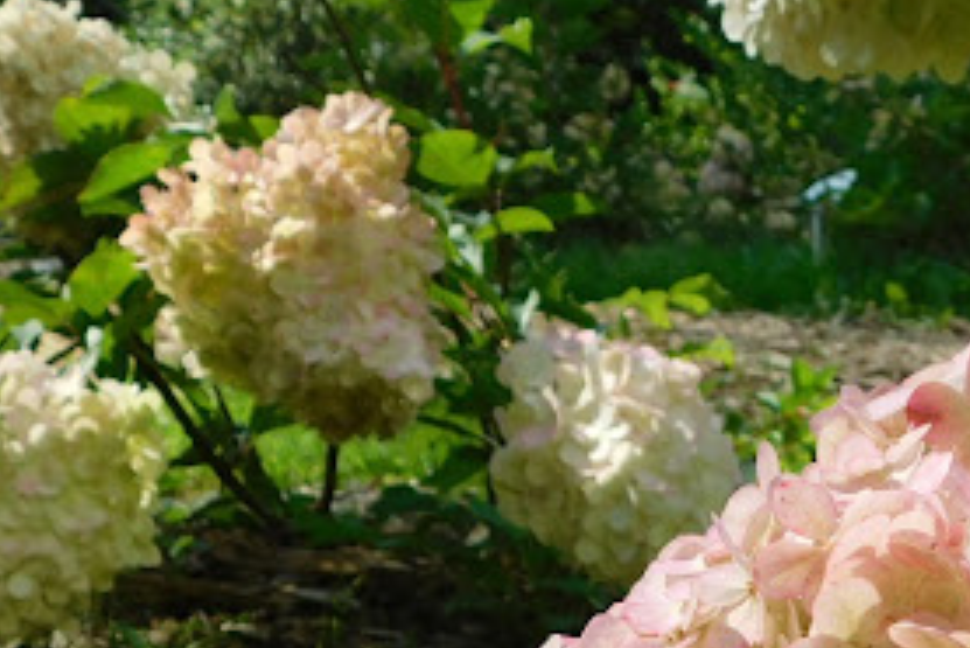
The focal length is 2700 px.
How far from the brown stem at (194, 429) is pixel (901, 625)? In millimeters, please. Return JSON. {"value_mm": 666}
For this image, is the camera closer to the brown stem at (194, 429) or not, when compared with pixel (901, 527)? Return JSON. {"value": false}
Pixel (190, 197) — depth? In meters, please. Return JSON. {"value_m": 1.052}
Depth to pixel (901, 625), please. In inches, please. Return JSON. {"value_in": 22.3}
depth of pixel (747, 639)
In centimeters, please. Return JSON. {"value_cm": 59.2}
